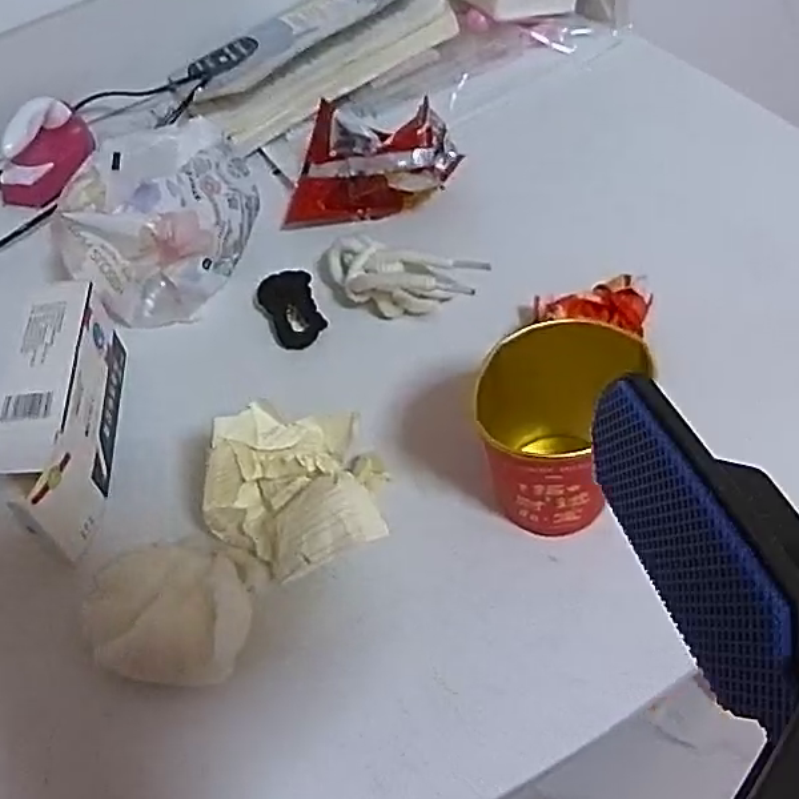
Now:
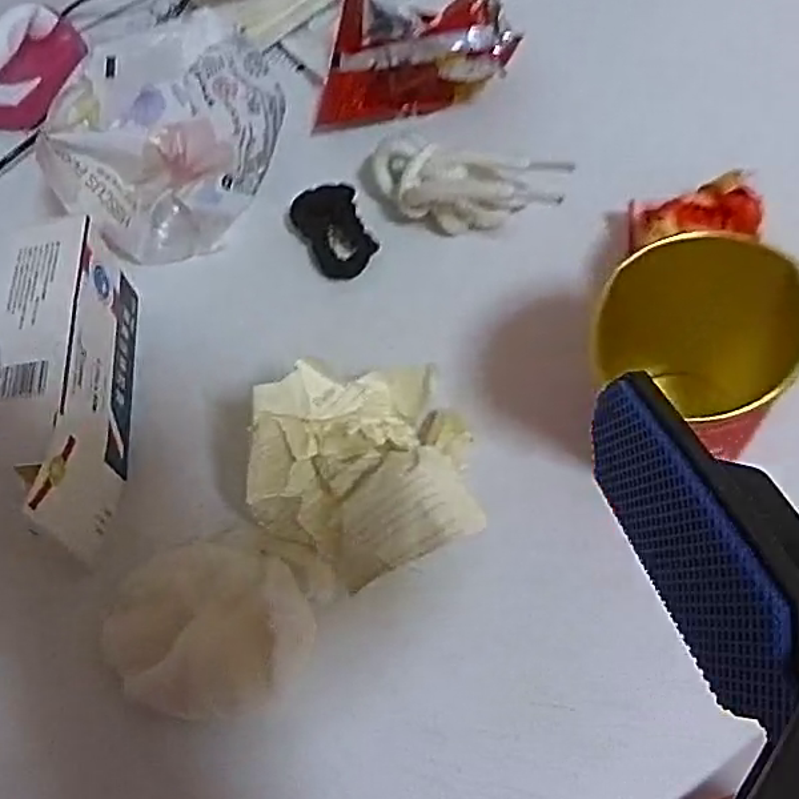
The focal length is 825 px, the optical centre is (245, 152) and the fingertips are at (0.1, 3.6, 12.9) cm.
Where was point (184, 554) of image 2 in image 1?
[151, 553]
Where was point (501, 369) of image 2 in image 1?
[418, 425]
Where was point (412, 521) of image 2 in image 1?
[329, 527]
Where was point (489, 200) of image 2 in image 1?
[420, 291]
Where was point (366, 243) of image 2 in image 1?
[317, 320]
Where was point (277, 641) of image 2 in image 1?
[220, 621]
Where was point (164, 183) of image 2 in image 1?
[155, 261]
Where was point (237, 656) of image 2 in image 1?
[188, 632]
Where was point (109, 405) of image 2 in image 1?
[98, 434]
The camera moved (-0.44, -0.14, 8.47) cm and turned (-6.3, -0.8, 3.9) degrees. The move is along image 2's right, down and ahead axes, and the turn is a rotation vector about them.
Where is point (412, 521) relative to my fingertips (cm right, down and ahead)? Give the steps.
Match in image 1: (329, 527)
Lens distortion: large, but it mostly cancels out here
Without the rotation = (329, 527) rotated by (6.3, 0.8, -3.9) degrees = (358, 416)
Parallax in y = 416 − 521 = -105 px
Pixels from centre = 416 − 152 = 264 px
Depth = (focal length × move down − pixels from centre × move ahead) / parallax = (825 × (-0.14) − 264 × 8.47) / (-105) = (-115.5 − 2236.08) / (-105) = -2351.58 / (-105) = 22.4 cm
Right of the camera ≈ 5.0 cm
Down from the camera ≈ 11.0 cm
Offset = (right, down, depth) − fingertips = (5.0, 11.0, 22.4) − (0.1, 3.6, 12.9) = (4.9, 7.4, 9.5) cm
Between the fingers? no
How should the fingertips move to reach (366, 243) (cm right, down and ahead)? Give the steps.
Match in image 1: (317, 320)
Lens distortion: small
Without the rotation = (317, 320) rotated by (6.3, 0.8, -3.9) degrees = (335, 222)
Parallax in x = 335 − 366 = -31 px
Pixels from centre = 335 − 245 = 90 px
Depth = (focal length × move right − pixels from centre × move ahead) / parallax = (825 × (-0.44) − 90 × 8.47) / (-31) = (-363 − 762.3) / (-31) = -1125.3 / (-31) = 36.3 cm
Right of the camera = (x − centre x) × depth / focal length = (366 − 245) × 36.3 / 825 = 5.3 cm
Down from the camera = (y − centre y) × depth / focal length = (243 − 152) × 36.3 / 825 = 4.0 cm
Offset = (right, down, depth) − fingertips = (5.3, 4.0, 36.3) − (0.1, 3.6, 12.9) = (5.2, 0.4, 23.4) cm
Between the fingers? no
